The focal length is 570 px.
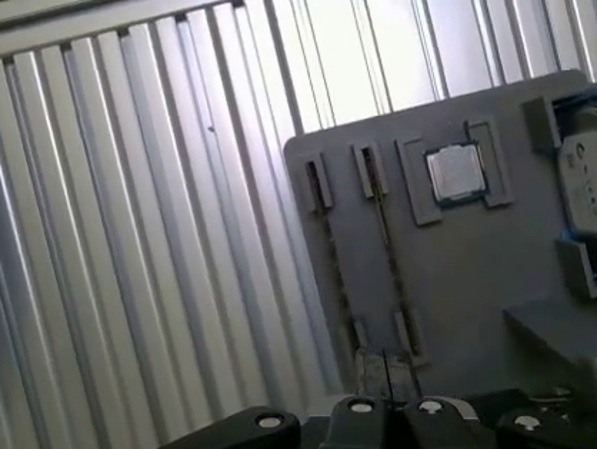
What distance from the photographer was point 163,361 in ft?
1.290

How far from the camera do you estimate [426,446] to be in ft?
0.314

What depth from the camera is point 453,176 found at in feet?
1.154

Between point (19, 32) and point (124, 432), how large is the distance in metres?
0.279

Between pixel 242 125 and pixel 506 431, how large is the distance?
30.4cm

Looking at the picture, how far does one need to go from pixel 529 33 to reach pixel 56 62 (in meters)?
0.317

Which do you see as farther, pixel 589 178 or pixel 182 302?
pixel 182 302

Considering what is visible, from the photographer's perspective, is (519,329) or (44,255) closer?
(519,329)

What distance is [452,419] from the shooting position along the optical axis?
0.106 m

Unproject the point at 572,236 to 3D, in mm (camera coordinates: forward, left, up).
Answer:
(355, -178, -8)

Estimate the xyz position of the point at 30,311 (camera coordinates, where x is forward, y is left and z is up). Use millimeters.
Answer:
(397, 180, -58)

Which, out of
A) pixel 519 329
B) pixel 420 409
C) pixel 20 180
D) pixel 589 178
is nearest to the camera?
pixel 420 409

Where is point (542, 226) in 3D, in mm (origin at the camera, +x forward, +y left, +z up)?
(361, -160, -2)

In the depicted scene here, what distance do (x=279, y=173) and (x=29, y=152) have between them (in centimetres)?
17.0

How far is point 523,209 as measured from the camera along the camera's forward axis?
0.361 m

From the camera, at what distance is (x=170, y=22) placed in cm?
37.7

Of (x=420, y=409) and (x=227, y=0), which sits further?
(x=227, y=0)

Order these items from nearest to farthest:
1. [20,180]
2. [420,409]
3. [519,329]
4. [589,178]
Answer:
[420,409], [589,178], [519,329], [20,180]

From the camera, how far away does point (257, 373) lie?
38.9cm

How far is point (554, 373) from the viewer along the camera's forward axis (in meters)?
0.368

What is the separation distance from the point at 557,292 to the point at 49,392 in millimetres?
348

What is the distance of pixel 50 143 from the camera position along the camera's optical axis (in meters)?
0.388

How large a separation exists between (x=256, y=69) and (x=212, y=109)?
4.0 cm
